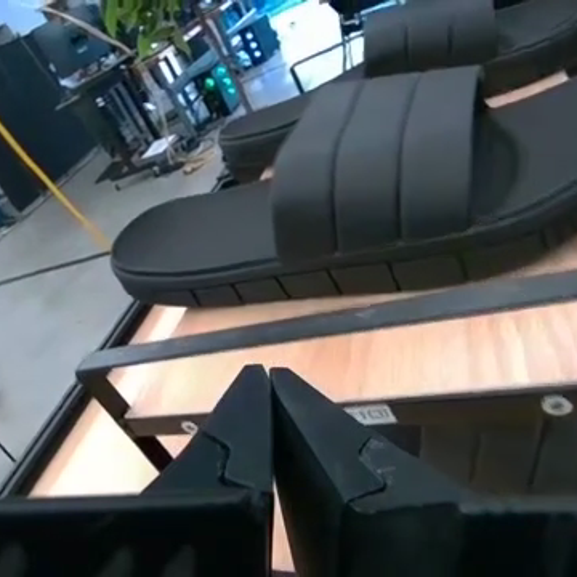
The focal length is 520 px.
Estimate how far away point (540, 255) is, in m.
0.183
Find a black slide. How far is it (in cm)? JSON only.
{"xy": [428, 189], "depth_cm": 18.1}
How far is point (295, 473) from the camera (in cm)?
8.1
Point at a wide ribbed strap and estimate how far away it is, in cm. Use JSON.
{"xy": [428, 34], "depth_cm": 29.9}
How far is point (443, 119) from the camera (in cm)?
19.1
